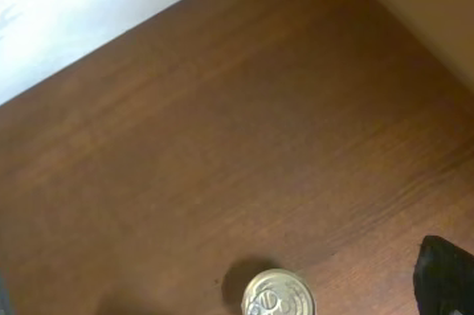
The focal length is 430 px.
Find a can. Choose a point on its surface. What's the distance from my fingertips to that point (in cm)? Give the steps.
Where the fingertips would meet: pixel (195, 259), depth ≈ 9.5 cm
Can: pixel (277, 303), depth ≈ 44.3 cm
Forward = object depth - fingertip depth = 44.3 - 9.5 = 34.8 cm
Right of the fingertips ≈ 8.4 cm
Down from the fingertips ≈ 17.4 cm
Straight-line distance = √(forward² + right² + down²) = √(34.8² + 8.4² + 17.4²) = 39.8 cm
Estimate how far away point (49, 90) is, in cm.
64.4
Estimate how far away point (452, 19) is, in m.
0.505
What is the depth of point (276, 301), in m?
0.444
